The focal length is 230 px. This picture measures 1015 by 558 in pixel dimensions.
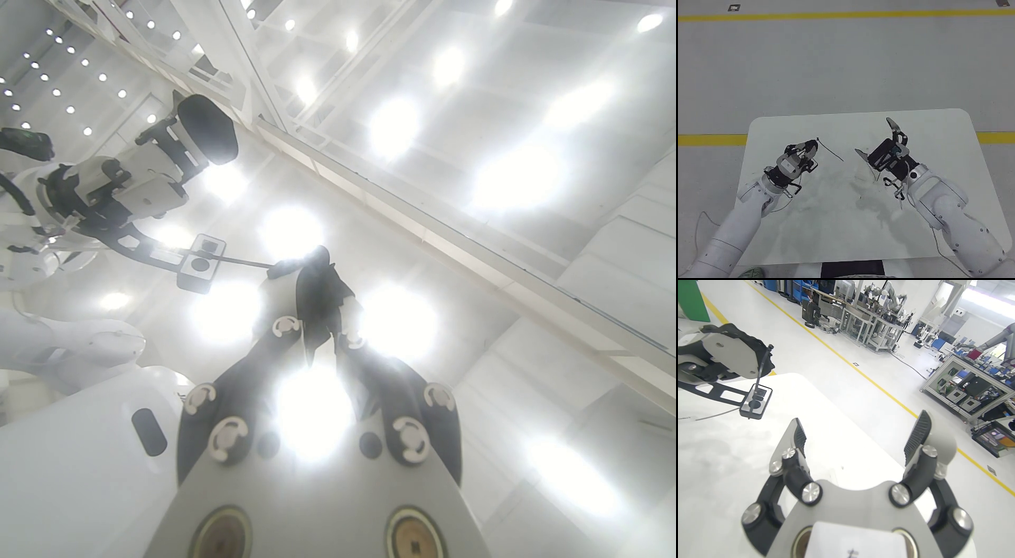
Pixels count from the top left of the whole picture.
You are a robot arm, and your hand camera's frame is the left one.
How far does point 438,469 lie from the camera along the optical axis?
66 mm

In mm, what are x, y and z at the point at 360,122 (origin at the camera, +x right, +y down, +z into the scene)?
(711, -3113, 4724)

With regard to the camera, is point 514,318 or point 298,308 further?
point 514,318

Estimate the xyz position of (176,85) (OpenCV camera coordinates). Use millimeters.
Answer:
(-3804, -4912, 6038)

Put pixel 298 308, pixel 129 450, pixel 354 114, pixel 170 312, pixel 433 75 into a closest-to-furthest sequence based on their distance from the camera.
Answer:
pixel 298 308 < pixel 129 450 < pixel 433 75 < pixel 354 114 < pixel 170 312

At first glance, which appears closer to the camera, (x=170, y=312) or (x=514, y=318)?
(x=514, y=318)

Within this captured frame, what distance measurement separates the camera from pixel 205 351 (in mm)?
5361

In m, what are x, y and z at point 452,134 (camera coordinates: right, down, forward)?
(2.131, -2.385, 3.942)

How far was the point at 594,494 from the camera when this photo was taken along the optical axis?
300.6 centimetres

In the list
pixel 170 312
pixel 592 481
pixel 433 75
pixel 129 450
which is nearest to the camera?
pixel 129 450

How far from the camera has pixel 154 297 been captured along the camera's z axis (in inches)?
215.78

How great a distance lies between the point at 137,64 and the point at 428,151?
7.545 m

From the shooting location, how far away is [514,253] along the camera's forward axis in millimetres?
3391

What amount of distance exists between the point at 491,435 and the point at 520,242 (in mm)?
3040

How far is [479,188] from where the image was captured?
3708 mm

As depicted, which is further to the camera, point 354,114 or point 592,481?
point 354,114

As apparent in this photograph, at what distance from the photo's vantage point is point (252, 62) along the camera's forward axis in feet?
14.510

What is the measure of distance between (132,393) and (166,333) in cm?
617.1

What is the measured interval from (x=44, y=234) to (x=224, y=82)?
7.669 m

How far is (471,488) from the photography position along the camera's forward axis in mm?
3916

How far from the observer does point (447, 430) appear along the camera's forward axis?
74 millimetres

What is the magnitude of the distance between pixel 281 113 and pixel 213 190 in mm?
2439

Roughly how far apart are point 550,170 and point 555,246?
3.546ft
